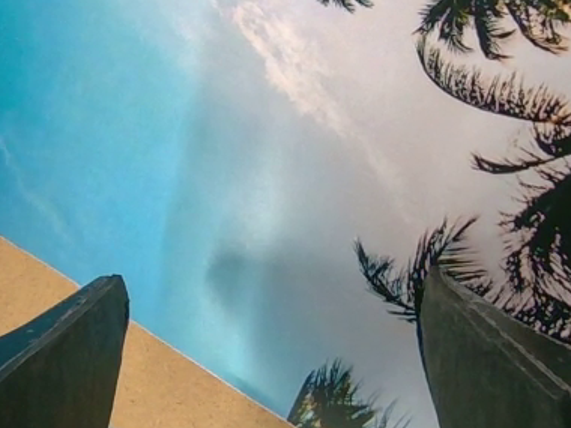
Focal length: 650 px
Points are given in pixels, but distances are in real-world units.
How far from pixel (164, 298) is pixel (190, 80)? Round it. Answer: 6cm
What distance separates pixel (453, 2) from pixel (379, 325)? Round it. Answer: 8cm
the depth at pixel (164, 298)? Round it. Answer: 18cm
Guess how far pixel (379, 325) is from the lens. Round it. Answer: 16cm
